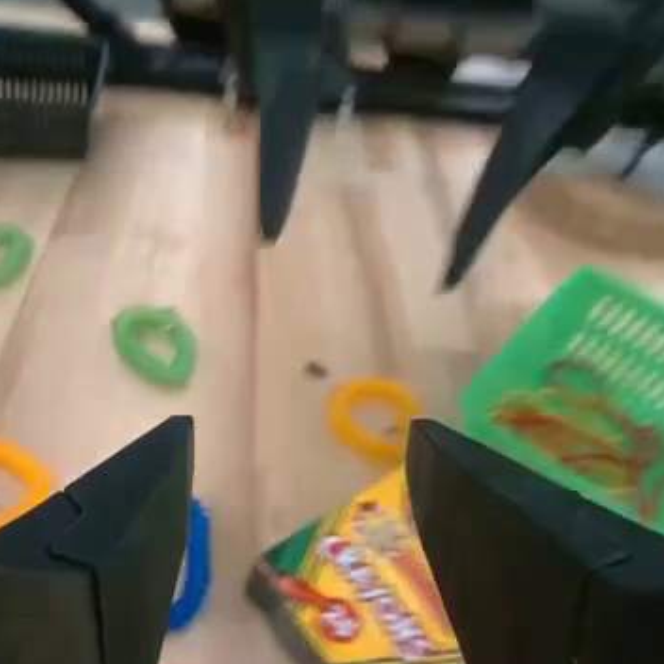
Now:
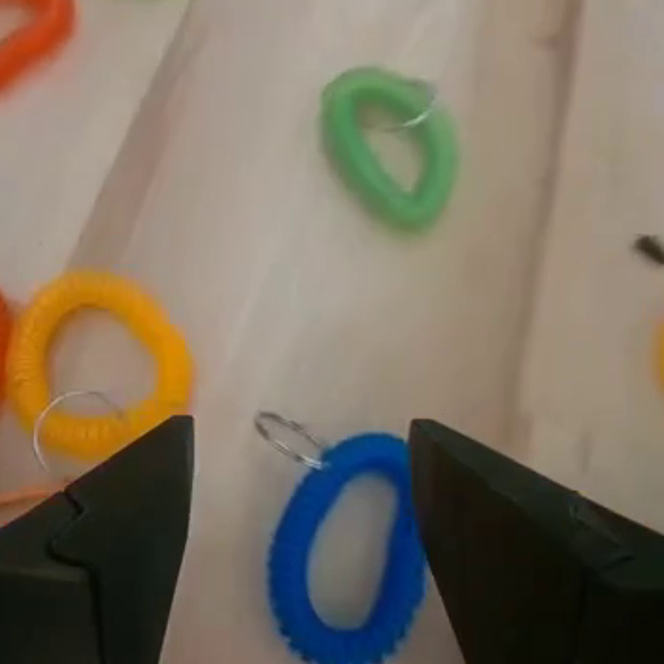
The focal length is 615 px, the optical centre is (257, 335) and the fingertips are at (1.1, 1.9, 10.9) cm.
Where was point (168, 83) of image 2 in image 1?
[18, 335]
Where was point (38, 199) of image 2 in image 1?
out of view
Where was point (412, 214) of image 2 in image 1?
[172, 375]
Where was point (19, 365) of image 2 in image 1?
out of view
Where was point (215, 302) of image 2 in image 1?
[62, 445]
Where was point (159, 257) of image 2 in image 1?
[23, 426]
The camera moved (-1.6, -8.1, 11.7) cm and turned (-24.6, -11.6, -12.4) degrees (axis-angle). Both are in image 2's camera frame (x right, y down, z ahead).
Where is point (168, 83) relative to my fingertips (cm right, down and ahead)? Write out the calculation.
In image 1: (18, 335)
Lens distortion: small
With the camera's turn undone = (18, 335) rotated by (24.6, 11.6, 12.4) degrees = (171, 20)
Shift in y = 20 - 83 = -63 px
Pixels from centre = 20 - 335 = -315 px
Depth = (focal length * move down - pixels from centre * move ahead) / shift = (615 * (-8.1) - (-315) * 11.7) / (-63) = (-4981.5 - (-3685.5)) / (-63) = -1296 / (-63) = 20.6 cm
Right of the camera = (x - centre x) * depth / focal length = (168 - 257) * 20.6 / 615 = -3.0 cm
Down from the camera = (y - centre y) * depth / focal length = (83 - 335) * 20.6 / 615 = -8.4 cm
Offset = (right, down, depth) - fingertips = (-3.0, -8.4, 20.6) - (1.1, 1.9, 10.9) = (-4.1, -10.3, 9.7) cm
Between the fingers? no
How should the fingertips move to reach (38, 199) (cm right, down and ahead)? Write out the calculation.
In image 1: out of view, so can't triangulate
Depth by eye ~ 18.9 cm
Right of the camera = (x - centre x) * depth / focal length = (38 - 257) * 18.9 / 615 = -6.7 cm
Down from the camera = (y - centre y) * depth / focal length = (199 - 335) * 18.9 / 615 = -4.2 cm
Offset = (right, down, depth) - fingertips = (-6.7, -4.2, 18.9) - (1.1, 1.9, 10.9) = (-7.8, -6.1, 8.0) cm
Between the fingers? no
